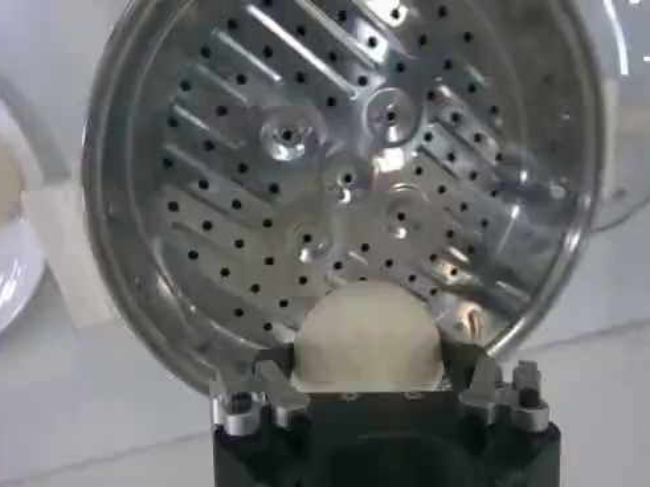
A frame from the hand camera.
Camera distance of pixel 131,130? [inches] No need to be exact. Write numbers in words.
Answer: ten inches
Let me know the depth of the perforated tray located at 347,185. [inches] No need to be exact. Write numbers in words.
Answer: twelve inches
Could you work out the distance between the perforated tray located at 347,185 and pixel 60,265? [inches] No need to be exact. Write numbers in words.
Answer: seven inches
